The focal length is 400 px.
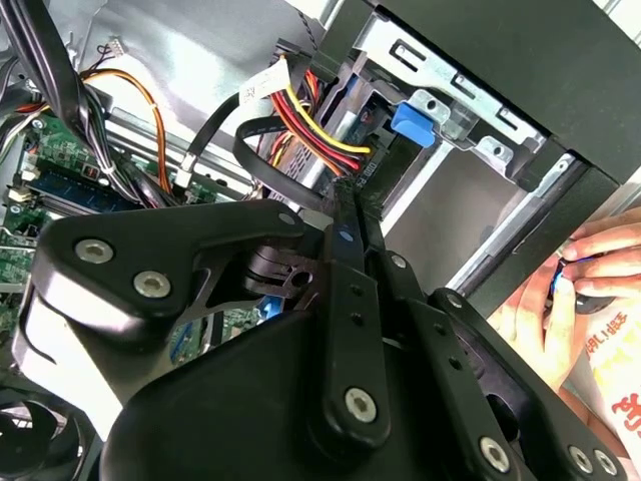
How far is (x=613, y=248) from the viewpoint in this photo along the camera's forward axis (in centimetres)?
34.7

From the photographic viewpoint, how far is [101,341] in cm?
6.9

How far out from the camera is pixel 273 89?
157 mm

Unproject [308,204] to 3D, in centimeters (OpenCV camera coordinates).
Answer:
(-0.4, -1.3, 15.5)

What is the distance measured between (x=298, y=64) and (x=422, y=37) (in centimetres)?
6.0

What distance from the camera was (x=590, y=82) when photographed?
0.133 meters

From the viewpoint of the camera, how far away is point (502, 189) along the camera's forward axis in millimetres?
197

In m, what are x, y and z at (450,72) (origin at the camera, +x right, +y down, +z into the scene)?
(0.043, -0.054, 0.129)

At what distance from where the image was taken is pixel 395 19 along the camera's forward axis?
4.69 inches

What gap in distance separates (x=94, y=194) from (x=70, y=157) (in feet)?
0.101

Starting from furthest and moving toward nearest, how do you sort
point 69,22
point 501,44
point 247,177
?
point 247,177 → point 69,22 → point 501,44

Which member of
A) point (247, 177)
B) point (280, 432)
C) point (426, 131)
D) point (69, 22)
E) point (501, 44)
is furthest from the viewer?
point (247, 177)

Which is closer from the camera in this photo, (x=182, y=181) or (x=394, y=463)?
(x=394, y=463)

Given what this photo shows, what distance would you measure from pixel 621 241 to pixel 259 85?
346mm

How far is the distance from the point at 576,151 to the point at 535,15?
0.176 feet

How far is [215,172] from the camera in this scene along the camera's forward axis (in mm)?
309

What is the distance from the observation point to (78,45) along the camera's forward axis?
0.834 feet

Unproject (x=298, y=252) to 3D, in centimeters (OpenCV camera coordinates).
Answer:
(-0.5, 0.4, 11.1)

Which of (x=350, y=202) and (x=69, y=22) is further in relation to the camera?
(x=69, y=22)

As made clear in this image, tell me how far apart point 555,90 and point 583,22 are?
0.020 m

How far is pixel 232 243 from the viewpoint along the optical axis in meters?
0.093

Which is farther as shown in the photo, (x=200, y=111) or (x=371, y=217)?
(x=200, y=111)

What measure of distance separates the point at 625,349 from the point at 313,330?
1.894 ft
